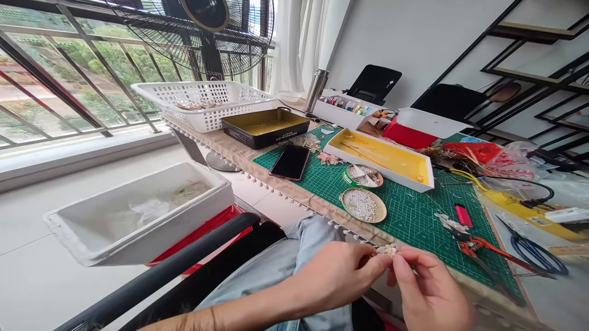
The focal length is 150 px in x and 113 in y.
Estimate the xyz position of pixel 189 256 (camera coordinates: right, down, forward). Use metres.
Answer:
(-0.217, 0.237, 0.287)

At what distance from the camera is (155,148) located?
4.467 feet

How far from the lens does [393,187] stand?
0.40m

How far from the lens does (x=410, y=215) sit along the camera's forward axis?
33.7 cm

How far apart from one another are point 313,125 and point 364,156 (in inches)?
10.92

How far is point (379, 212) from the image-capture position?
1.059ft

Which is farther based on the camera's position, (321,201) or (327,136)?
(327,136)

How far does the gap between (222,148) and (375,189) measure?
442 mm

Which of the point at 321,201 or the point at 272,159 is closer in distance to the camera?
the point at 321,201

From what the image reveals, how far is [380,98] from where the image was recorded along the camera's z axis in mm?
1753

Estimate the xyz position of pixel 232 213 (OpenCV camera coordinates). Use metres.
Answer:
(-0.257, 0.244, 0.560)

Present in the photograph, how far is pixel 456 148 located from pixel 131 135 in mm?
2203

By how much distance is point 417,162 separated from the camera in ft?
1.67

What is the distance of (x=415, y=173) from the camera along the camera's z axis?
0.48 metres

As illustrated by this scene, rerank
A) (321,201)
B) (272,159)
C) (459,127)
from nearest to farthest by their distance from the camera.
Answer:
(321,201)
(272,159)
(459,127)

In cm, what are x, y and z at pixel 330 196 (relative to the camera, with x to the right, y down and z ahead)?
(7.2, 9.2, 33.5)

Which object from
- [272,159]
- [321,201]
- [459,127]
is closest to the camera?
[321,201]

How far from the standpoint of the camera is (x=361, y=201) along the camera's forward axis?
33.8 cm

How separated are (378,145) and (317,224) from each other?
427mm

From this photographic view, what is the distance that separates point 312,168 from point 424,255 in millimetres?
285

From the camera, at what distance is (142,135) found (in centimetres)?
123.1

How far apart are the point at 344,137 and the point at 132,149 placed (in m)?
1.80

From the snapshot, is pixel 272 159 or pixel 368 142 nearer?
pixel 272 159
